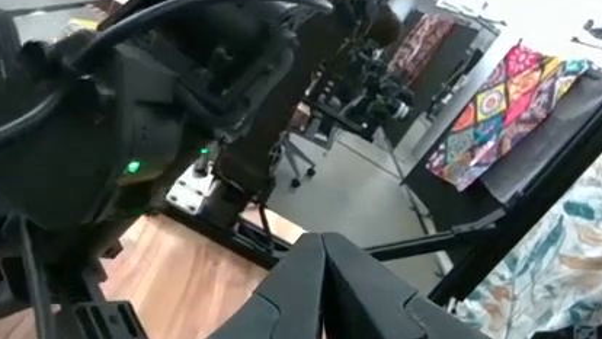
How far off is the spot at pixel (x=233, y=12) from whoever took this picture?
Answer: 0.233 m
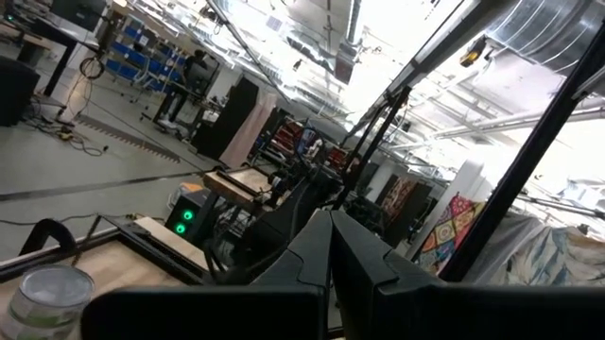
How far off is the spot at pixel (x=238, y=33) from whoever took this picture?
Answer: 4.795 m
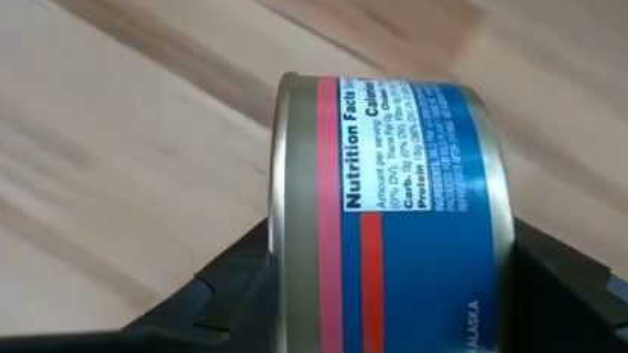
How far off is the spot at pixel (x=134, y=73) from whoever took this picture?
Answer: 0.220 m
